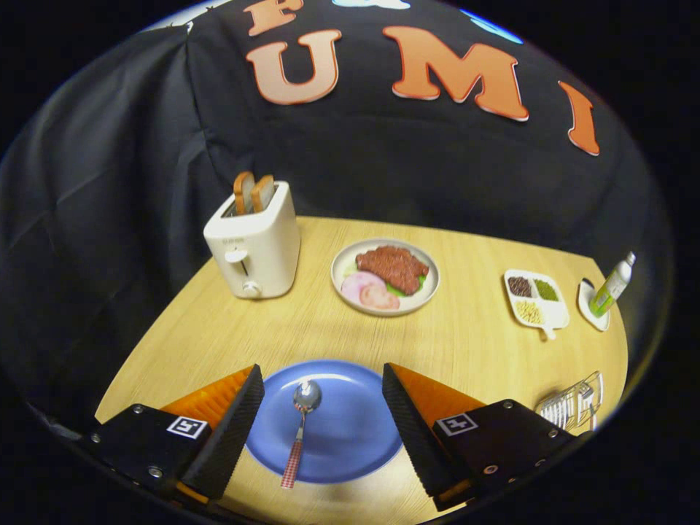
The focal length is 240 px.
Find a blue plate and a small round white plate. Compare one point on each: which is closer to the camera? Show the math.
Blue plate: at (351, 432), depth ~ 22.6 cm
Small round white plate: at (413, 301), depth ~ 39.1 cm
Compare the depths: 22.6 < 39.1
Answer: blue plate
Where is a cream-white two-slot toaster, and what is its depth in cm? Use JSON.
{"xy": [254, 239], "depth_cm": 33.1}
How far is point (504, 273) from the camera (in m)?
0.41
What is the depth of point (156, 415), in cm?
6.1
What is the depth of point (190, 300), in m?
0.45
